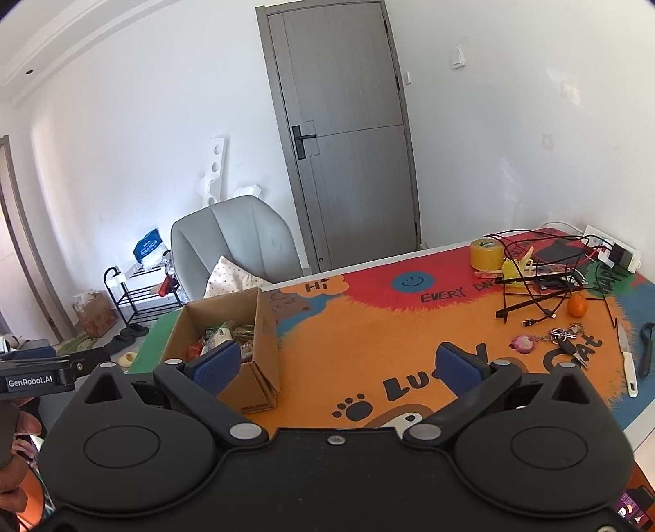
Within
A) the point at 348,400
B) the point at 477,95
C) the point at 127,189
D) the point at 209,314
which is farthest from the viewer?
the point at 127,189

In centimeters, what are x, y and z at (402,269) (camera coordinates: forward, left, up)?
(70.8, -15.5, 0.1)

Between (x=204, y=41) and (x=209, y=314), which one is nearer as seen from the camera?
(x=209, y=314)

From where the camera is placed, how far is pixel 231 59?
1.58 meters

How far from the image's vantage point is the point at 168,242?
2.05m

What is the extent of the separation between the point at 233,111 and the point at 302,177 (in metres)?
0.67

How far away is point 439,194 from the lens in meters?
1.73

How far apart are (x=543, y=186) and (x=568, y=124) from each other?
0.25m

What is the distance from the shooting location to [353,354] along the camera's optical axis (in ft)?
1.59

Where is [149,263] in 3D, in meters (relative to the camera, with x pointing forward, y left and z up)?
(1.931, 1.363, 0.050)

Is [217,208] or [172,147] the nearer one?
[217,208]

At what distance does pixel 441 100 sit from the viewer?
135.2cm

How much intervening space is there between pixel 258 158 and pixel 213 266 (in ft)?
3.67

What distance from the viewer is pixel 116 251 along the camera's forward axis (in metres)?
2.01

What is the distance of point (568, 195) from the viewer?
2.330 ft

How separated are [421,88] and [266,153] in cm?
107.6

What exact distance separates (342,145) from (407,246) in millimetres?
916

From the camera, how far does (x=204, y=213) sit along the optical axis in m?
1.08

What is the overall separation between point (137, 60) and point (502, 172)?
2390mm

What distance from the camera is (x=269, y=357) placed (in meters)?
0.43

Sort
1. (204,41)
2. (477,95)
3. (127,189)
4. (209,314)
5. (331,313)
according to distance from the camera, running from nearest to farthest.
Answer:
(209,314) < (331,313) < (477,95) < (204,41) < (127,189)

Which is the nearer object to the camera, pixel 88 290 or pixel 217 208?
pixel 217 208

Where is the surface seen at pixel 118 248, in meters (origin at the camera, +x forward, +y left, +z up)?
(2.006, 1.755, 0.174)
